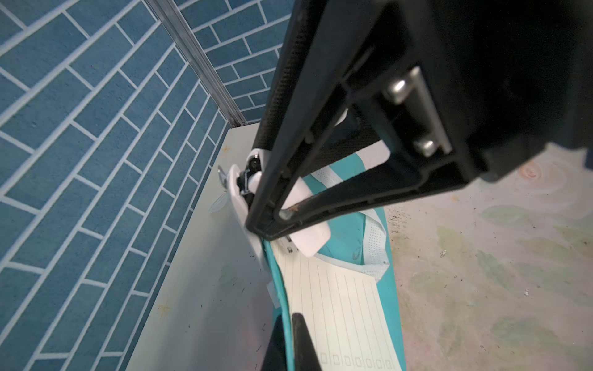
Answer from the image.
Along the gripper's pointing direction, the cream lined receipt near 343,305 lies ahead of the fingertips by 0.026 meters.
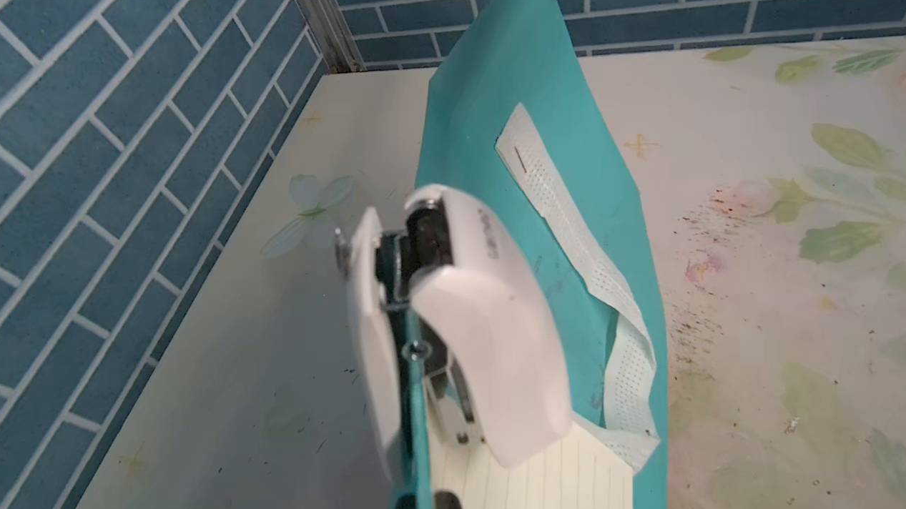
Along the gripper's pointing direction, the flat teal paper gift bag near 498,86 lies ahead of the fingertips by 0.121 meters.
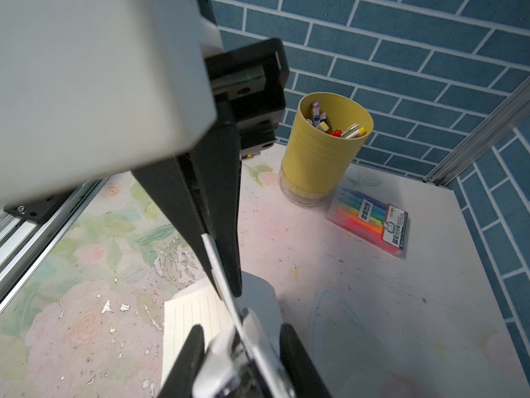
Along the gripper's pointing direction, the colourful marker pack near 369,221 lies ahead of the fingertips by 0.317 meters.
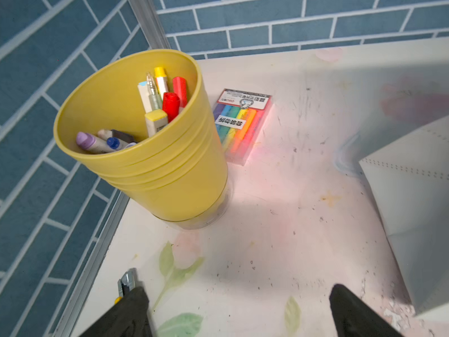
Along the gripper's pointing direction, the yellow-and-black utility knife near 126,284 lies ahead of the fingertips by 0.092 meters.
